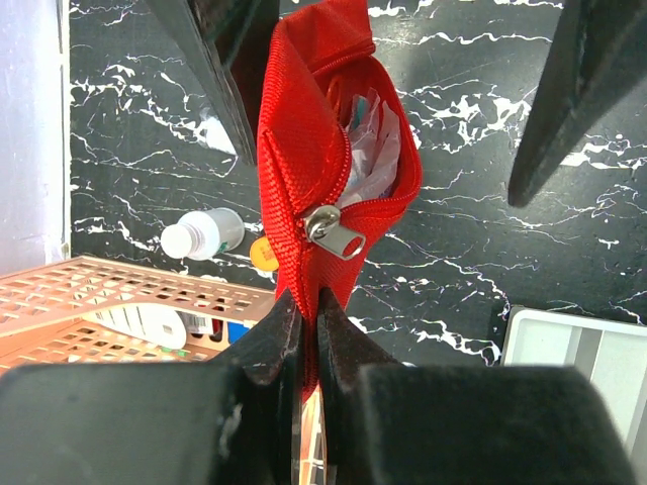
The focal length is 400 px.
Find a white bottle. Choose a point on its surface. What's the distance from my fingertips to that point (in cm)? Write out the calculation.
Where the fingertips would meet: at (311, 295), depth ≈ 14.9 cm
White bottle: at (203, 234), depth ≈ 35.6 cm
Forward = object depth - fingertip depth = 35.6 - 14.9 = 20.7 cm
Right of the fingertips ≈ -9.9 cm
Down from the fingertips ≈ -2.8 cm
Total distance = √(forward² + right² + down²) = √(20.7² + (-9.9)² + (-2.8)²) = 23.1 cm
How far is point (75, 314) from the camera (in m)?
0.320
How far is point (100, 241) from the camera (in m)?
0.472
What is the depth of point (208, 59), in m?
0.110
